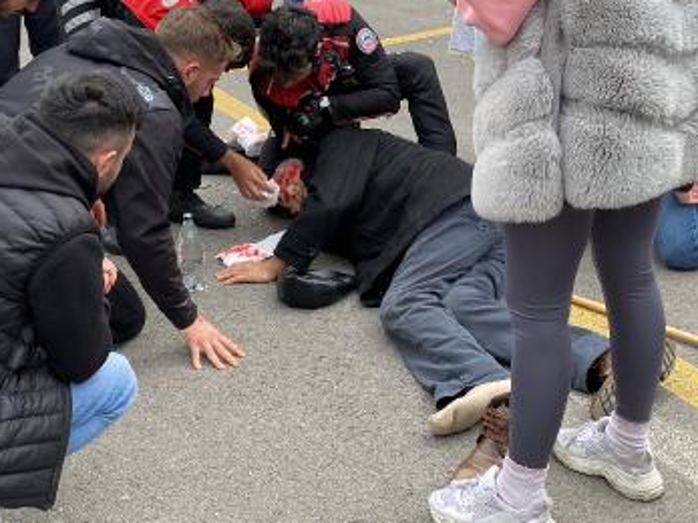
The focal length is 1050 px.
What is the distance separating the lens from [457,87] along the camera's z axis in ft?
18.8

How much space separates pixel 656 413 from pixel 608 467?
1.29 feet

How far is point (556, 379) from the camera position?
209 cm

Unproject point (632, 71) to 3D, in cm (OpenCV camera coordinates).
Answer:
(49, -33, 178)

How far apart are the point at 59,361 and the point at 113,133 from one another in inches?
19.4

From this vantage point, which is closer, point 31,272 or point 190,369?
point 31,272

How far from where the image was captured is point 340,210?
3.52 m

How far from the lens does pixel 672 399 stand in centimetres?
288

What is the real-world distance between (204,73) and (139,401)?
1.00 m

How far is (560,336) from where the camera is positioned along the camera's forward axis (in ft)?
6.80

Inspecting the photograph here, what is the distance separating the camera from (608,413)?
266cm

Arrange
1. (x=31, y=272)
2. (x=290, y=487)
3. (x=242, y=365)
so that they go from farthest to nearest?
(x=242, y=365), (x=290, y=487), (x=31, y=272)

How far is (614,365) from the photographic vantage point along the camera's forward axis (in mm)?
2314

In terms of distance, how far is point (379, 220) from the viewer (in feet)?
11.7

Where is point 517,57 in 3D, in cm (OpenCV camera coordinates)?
(30, -36, 183)

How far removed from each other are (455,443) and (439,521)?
14.1 inches

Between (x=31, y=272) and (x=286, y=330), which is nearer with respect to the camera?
(x=31, y=272)

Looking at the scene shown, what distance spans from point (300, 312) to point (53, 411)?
1.33 meters

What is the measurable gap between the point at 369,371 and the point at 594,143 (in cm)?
143

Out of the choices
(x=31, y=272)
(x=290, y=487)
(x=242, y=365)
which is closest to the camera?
(x=31, y=272)

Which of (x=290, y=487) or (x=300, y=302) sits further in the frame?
(x=300, y=302)

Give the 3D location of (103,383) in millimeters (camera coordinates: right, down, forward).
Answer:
(-541, 268, 2347)

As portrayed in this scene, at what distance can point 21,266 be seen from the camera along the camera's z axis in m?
2.06
